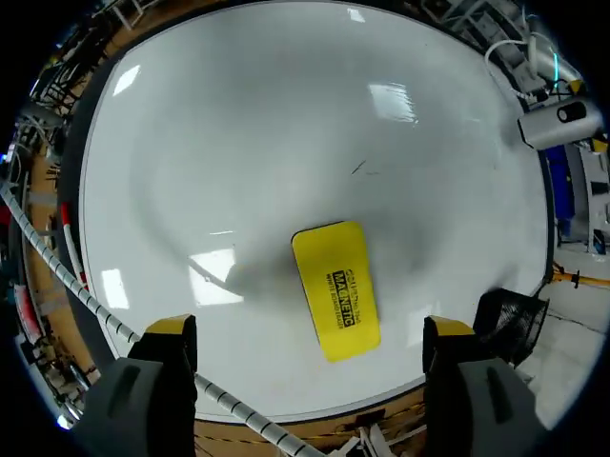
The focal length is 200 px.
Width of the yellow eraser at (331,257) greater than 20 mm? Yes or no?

Yes

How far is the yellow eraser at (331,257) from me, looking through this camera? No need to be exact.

5 in

